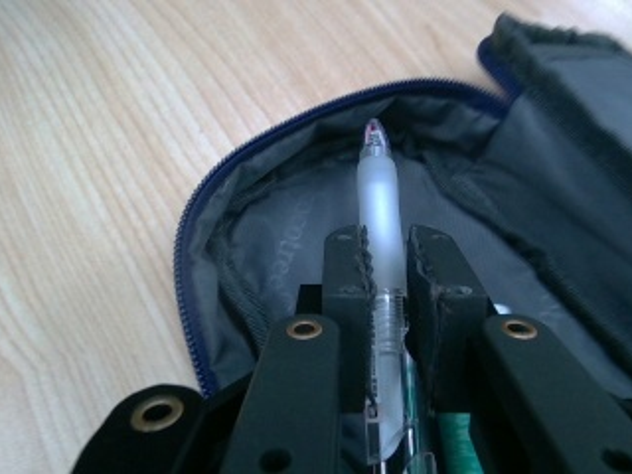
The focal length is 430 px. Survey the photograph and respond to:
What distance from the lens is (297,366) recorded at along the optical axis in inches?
2.44

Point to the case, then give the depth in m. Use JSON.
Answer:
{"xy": [567, 178], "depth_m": 0.131}

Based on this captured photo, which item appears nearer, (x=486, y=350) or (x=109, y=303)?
(x=486, y=350)

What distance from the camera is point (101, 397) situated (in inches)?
5.38

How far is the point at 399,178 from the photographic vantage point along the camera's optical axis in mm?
159

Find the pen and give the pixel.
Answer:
(378, 188)

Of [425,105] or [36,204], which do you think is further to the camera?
[36,204]

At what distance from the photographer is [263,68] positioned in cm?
20.1

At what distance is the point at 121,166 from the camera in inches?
6.98

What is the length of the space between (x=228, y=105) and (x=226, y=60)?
0.094 ft

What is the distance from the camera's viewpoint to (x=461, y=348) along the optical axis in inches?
2.97

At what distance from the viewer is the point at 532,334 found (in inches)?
2.63

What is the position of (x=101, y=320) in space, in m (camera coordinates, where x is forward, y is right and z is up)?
(0.148, -0.071, -0.028)

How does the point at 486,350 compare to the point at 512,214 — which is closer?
the point at 486,350

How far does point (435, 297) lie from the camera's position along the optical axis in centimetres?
7.6

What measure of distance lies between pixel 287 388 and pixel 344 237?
46 millimetres

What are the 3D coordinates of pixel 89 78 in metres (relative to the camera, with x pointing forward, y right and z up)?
(0.201, -0.101, 0.072)

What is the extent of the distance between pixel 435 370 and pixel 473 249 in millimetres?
78
